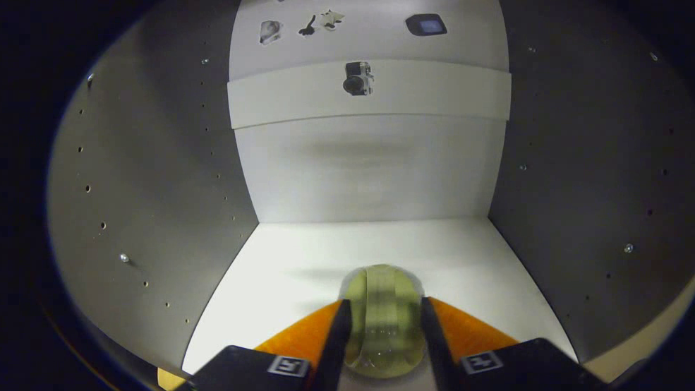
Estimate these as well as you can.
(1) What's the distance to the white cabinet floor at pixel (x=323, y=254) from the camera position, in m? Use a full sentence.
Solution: The white cabinet floor at pixel (x=323, y=254) lies at roughly 0.27 m from the camera.
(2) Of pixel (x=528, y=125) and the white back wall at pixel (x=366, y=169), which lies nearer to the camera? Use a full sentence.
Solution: Between pixel (x=528, y=125) and the white back wall at pixel (x=366, y=169), the one more in the foreground is pixel (x=528, y=125).
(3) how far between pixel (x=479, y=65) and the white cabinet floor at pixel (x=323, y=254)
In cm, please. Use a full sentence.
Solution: The 3D distance between pixel (x=479, y=65) and the white cabinet floor at pixel (x=323, y=254) comes to 32 cm.
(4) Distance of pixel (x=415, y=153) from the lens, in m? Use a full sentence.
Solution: From where the picture was taken, pixel (x=415, y=153) is about 0.26 m away.
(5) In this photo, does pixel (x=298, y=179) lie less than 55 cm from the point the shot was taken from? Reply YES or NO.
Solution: YES
